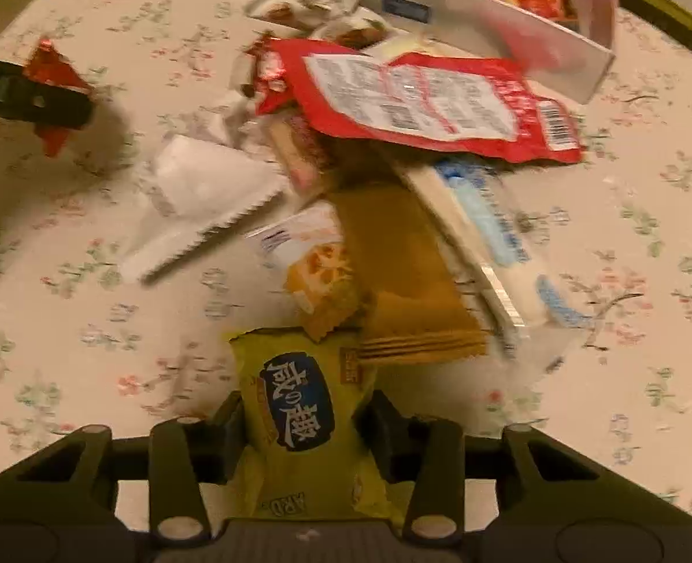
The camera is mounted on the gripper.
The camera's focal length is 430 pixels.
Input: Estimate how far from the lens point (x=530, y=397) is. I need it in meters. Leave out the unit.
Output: 0.167
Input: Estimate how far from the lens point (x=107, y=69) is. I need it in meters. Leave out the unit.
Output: 0.238
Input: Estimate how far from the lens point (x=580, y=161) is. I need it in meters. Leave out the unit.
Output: 0.209
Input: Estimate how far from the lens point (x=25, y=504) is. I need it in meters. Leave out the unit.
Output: 0.047
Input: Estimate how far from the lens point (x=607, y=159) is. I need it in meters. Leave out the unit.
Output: 0.210
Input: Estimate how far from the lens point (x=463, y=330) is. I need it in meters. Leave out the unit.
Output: 0.133
